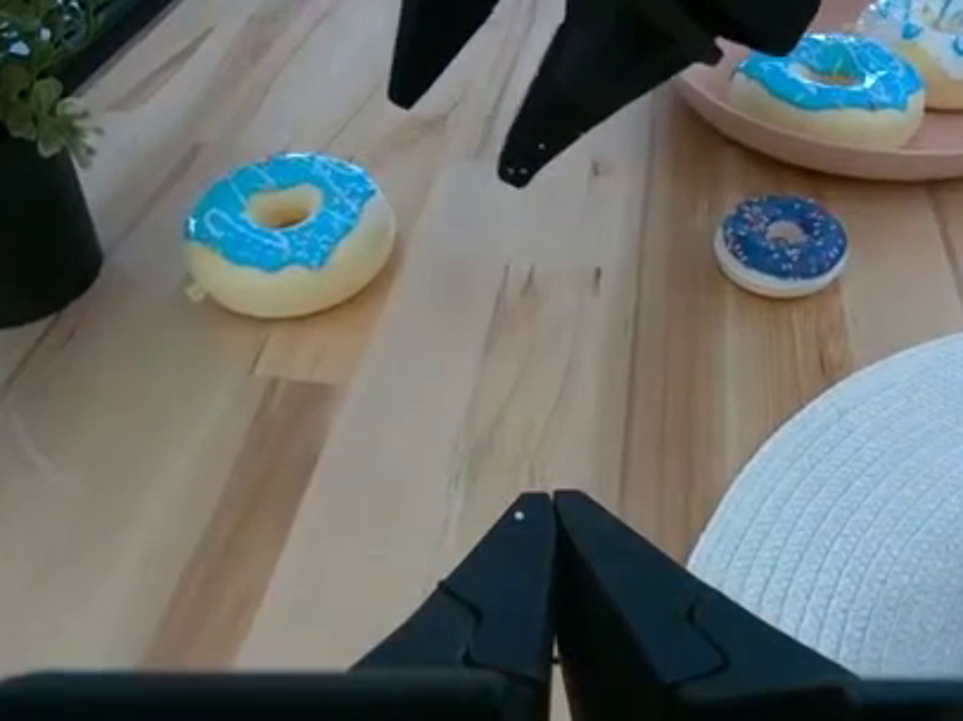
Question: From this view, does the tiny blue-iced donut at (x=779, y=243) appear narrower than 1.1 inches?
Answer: no

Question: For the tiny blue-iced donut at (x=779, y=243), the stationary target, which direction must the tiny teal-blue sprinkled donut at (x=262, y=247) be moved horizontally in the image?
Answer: right

